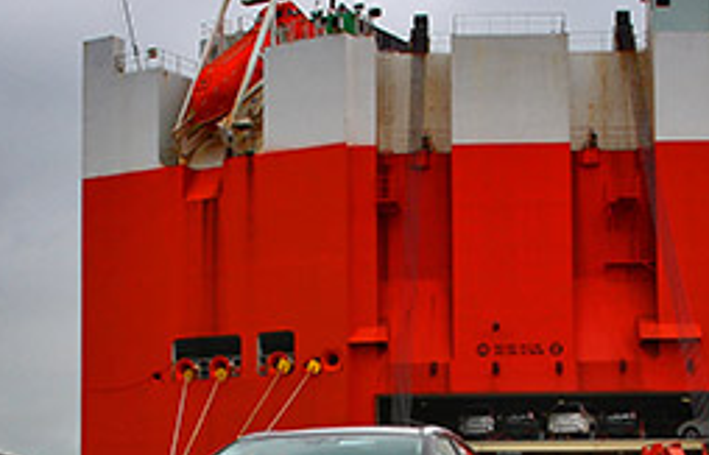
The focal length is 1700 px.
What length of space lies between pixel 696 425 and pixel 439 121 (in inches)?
424

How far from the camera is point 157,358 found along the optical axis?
151 ft

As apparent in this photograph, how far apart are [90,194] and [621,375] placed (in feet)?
52.9

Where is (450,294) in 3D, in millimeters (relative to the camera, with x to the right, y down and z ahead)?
(2504, 1742, 44139)

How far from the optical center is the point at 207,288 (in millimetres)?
45921

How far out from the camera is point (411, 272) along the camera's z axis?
44347mm

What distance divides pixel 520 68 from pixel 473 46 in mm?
1386

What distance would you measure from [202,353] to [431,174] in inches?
305

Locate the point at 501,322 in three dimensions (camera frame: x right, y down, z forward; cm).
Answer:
(372, 241, 4301)

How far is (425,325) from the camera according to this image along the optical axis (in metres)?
43.9

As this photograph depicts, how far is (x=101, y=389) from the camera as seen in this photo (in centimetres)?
4687

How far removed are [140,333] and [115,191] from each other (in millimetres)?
4450

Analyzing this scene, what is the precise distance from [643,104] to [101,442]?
17.4 m

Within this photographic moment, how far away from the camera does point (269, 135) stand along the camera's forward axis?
4554 cm

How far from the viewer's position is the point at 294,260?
44.2 meters

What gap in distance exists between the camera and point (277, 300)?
44283 millimetres

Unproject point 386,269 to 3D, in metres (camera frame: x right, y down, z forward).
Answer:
(0.85, 1.11, 44.83)

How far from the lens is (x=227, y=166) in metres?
46.4
